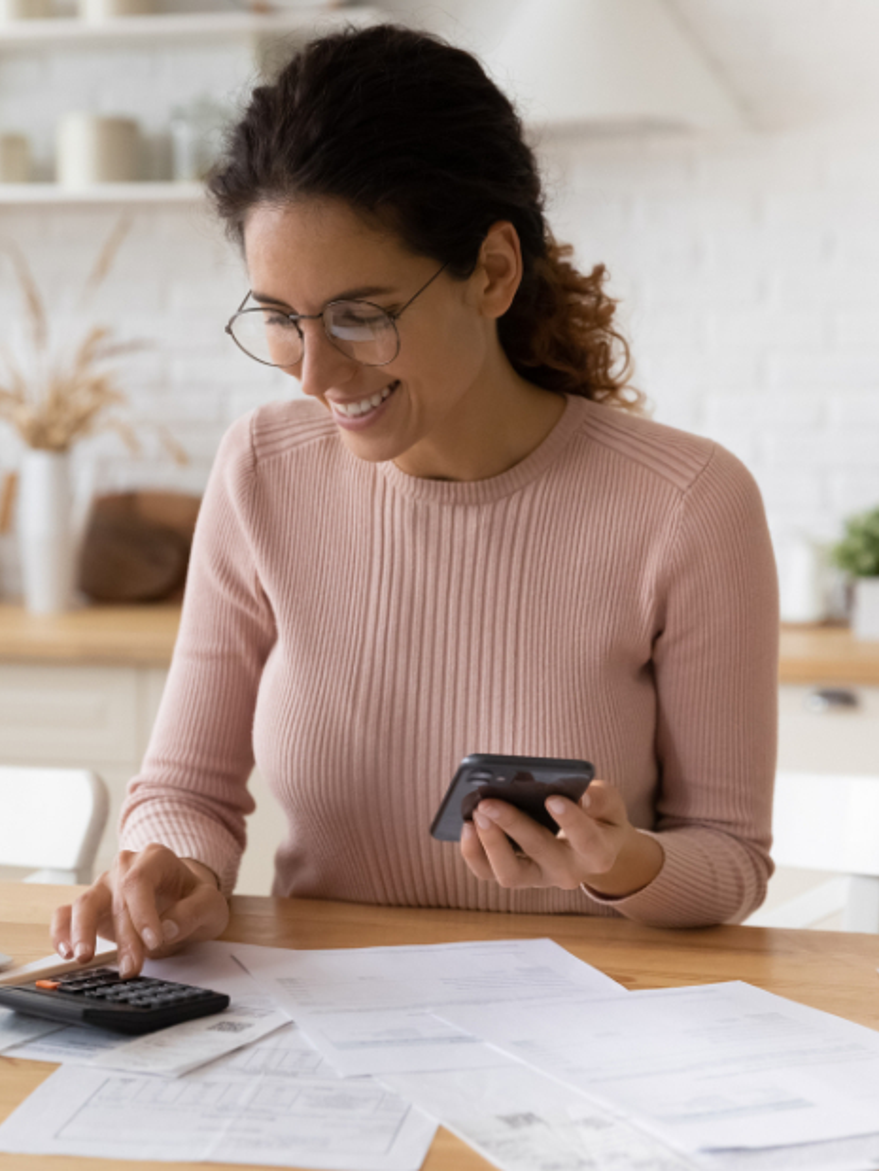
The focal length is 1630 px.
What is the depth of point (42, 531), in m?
3.25
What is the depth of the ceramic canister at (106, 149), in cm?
321.9
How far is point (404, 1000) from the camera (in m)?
1.15
